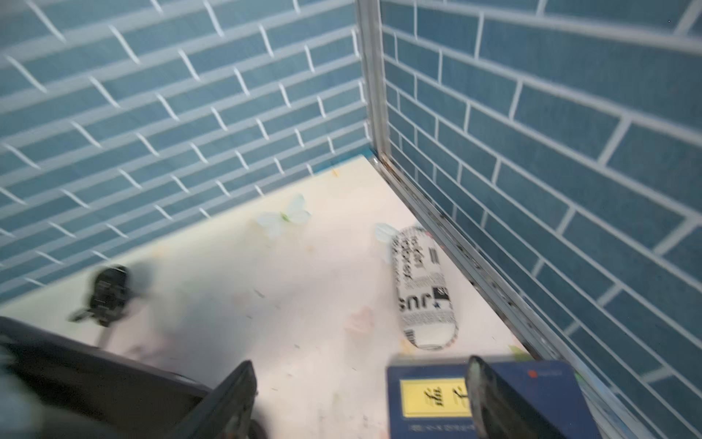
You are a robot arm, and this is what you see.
Along the tool axis, the blue book at (425, 399) sits beyond the tool tip by 95 millimeters.
The gripper is lined up with the blue book at (425, 399) once it moves 73 millimeters to the right and 178 millimeters down.
To line the gripper up with the printed pouch at (421, 292), it needs to move 83 millimeters to the right.
The approach-axis offset between the TCP and the printed pouch at (421, 292) is 182 millimeters.
